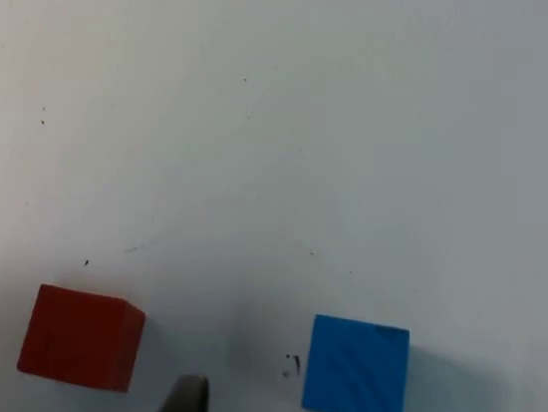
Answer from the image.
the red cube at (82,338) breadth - 66 mm
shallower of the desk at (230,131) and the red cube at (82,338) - The red cube
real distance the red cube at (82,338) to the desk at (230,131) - 173 mm
